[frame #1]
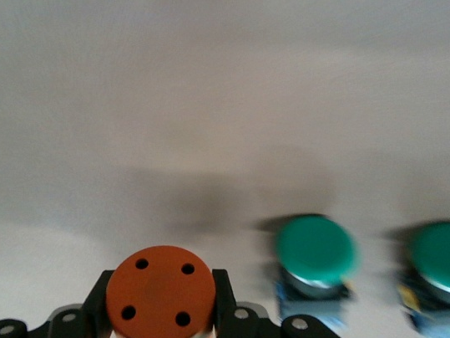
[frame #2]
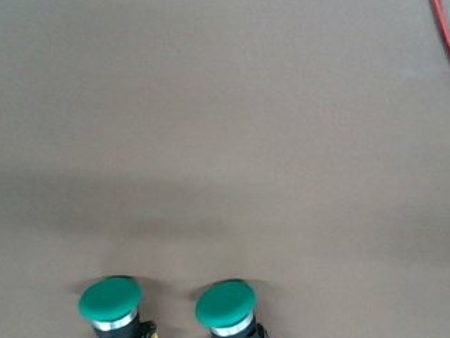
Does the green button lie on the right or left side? left
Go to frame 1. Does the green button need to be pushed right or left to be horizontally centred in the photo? left
